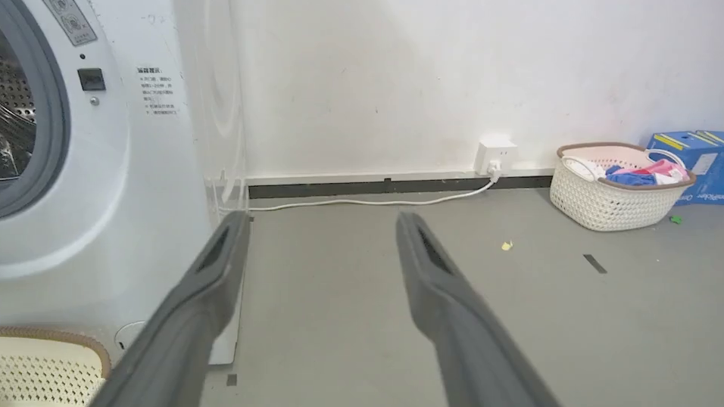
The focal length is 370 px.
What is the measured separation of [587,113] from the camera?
3.639 feet

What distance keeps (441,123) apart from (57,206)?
89.0 cm

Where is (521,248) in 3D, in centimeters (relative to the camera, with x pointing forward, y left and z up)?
(95.7, -38.4, -11.0)

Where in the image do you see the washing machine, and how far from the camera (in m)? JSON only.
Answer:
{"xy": [154, 160], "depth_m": 0.370}

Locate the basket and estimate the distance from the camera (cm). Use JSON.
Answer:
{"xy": [57, 367], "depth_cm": 47.0}

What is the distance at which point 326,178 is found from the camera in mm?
1041

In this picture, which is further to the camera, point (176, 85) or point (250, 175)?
point (250, 175)

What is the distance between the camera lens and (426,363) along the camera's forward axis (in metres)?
0.662

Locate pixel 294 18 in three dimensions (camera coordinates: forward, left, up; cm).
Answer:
(82.6, 15.4, 42.2)

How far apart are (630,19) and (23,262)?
1.355m

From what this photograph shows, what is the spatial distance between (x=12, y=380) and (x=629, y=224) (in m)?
1.347

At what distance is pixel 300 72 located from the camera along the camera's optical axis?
884mm

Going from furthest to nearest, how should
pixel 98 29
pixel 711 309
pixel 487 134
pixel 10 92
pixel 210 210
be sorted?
pixel 487 134 → pixel 711 309 → pixel 10 92 → pixel 210 210 → pixel 98 29

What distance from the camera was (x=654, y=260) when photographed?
958mm

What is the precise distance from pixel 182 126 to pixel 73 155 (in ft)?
0.453

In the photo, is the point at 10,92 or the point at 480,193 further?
the point at 480,193

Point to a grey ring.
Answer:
(54, 117)

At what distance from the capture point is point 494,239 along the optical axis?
3.214 ft

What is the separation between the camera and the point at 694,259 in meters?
0.977

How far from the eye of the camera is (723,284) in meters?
0.905
